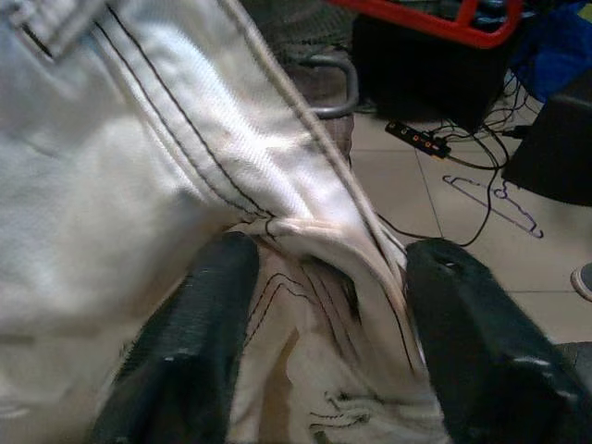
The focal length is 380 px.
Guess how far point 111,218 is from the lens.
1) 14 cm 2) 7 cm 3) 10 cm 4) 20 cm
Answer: 3
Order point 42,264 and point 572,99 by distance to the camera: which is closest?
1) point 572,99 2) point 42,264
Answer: 2
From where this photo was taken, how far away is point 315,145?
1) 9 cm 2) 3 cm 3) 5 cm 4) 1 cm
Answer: 1
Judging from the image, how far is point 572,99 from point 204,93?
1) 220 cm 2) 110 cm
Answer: 2
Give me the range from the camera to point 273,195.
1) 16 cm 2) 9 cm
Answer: 2
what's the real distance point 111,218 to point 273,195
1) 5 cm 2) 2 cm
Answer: 1
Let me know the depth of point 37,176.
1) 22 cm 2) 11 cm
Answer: 2
